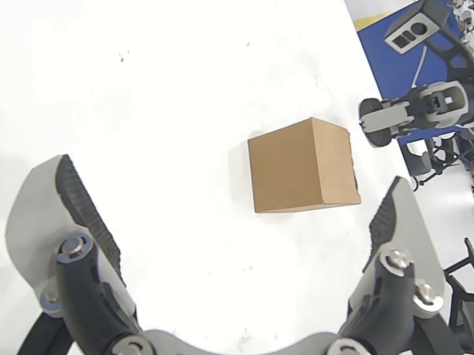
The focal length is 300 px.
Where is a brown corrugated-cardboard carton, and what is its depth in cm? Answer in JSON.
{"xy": [300, 165], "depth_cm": 27.6}
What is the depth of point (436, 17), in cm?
31.0
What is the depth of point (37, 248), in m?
0.075
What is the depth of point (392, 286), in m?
0.077
